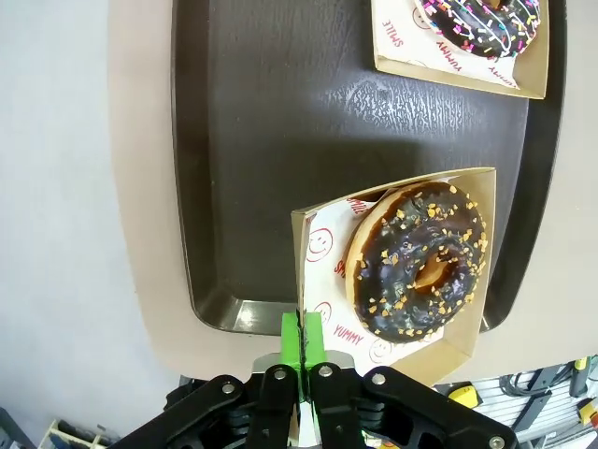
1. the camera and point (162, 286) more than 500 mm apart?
No
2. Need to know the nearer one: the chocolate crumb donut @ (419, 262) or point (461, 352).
The chocolate crumb donut @ (419, 262)
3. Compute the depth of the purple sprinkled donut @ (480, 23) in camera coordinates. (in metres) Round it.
About 0.16 m
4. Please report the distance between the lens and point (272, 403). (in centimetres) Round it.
About 8 cm
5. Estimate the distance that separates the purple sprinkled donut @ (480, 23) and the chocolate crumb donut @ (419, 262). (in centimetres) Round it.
About 15 cm
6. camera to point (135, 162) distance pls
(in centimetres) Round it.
About 25 cm
